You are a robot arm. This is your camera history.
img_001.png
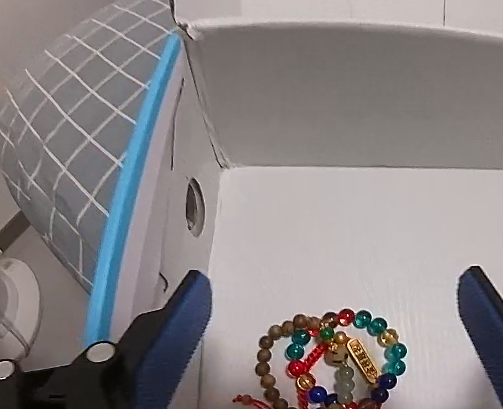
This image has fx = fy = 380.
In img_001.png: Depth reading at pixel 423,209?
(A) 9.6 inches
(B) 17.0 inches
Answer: A
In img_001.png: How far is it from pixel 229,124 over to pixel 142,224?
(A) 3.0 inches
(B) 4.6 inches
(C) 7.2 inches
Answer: B
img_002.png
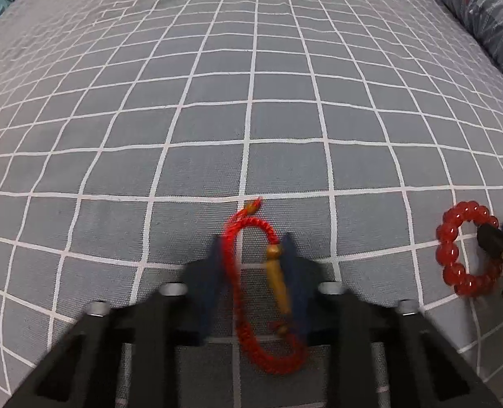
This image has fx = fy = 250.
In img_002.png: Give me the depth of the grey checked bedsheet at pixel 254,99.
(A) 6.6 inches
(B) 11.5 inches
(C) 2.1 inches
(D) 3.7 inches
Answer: A
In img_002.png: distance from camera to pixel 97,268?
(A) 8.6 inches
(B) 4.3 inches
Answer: B
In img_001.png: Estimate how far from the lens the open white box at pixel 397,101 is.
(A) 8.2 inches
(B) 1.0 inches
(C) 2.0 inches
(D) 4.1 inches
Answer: A
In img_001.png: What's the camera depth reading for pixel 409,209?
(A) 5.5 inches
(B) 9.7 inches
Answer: B
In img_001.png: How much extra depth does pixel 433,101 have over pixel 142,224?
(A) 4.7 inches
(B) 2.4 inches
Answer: B
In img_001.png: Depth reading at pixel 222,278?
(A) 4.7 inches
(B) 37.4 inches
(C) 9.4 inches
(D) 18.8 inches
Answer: C
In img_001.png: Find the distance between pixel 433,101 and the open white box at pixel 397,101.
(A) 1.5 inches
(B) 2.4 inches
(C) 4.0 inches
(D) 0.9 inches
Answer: D
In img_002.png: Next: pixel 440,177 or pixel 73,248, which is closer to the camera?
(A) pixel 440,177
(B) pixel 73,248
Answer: B
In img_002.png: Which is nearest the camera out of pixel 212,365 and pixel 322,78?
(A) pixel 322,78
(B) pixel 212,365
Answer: B
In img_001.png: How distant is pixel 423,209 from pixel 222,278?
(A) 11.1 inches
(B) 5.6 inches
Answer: B
